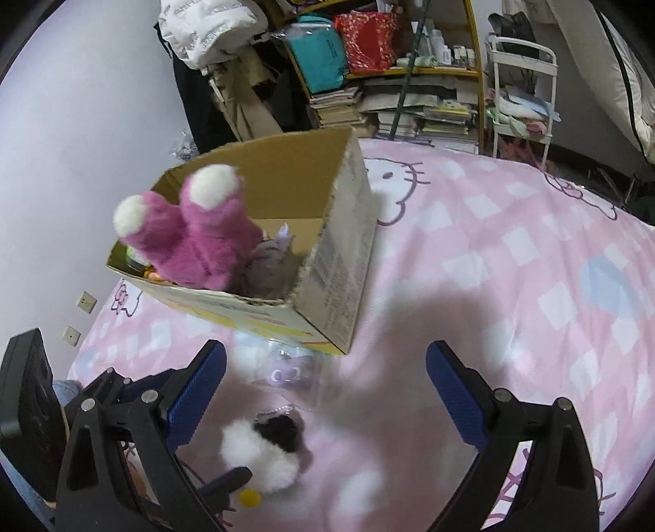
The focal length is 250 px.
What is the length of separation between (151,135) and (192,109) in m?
0.260

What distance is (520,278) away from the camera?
174mm

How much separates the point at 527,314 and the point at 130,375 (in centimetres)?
45.5

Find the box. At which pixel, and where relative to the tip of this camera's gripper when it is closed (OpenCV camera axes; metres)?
[340, 262], offset (0.008, -0.042, 0.023)

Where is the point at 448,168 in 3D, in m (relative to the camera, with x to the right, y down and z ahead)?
(0.155, -0.130, 0.275)

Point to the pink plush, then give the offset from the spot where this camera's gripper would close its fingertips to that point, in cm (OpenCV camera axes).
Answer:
(197,237), offset (-5.8, -5.1, -2.8)

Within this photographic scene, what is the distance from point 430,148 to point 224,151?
0.927 feet

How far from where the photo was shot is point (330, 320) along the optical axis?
0.148 meters

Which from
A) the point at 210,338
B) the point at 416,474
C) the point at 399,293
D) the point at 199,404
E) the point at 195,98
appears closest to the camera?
the point at 199,404

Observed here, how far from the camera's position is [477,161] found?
0.912 ft

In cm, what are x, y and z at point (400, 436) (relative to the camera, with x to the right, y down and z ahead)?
(5.3, 11.6, 14.5)

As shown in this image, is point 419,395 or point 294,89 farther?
point 294,89

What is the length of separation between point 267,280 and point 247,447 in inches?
5.18

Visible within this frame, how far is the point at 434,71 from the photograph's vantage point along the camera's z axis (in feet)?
1.909

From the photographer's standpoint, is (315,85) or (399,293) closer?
(399,293)

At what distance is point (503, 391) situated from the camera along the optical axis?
0.064 metres

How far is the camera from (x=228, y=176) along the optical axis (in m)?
0.090

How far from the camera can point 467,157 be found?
0.939ft

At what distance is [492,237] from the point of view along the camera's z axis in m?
0.204
